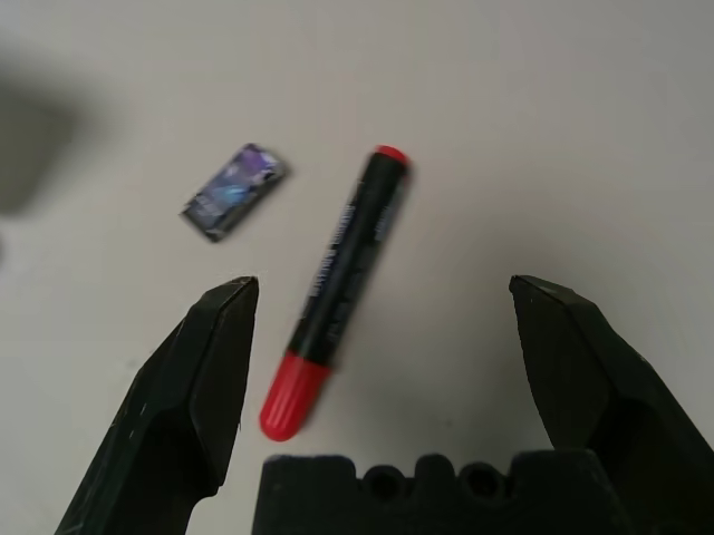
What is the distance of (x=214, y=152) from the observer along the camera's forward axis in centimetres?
19.0

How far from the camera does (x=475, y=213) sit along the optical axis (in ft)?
0.604

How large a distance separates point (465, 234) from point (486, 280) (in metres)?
0.021

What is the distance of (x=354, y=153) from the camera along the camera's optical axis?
188 mm

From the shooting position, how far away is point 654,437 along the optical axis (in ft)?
0.234

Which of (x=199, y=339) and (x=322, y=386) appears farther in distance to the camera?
(x=322, y=386)

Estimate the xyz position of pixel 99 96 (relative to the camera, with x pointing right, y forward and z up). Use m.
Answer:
(-0.112, 0.195, 0.076)

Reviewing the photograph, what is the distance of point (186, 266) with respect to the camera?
7.24 inches

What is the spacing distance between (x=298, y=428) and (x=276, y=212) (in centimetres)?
8.9

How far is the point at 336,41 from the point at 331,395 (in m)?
0.153

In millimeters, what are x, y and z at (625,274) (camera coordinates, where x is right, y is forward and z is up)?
(113, 178, -3)

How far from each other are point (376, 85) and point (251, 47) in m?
0.059

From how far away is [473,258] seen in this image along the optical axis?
0.596 ft

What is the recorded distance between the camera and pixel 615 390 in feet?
0.249

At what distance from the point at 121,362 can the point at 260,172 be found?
0.319 ft

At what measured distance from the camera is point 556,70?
192 mm

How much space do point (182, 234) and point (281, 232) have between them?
0.139 feet

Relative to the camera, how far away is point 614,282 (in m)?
0.178

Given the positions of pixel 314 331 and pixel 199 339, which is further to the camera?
pixel 314 331

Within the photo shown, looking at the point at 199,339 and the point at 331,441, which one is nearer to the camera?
the point at 199,339

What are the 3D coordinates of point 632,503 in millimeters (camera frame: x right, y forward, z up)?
(48, 74, -40)
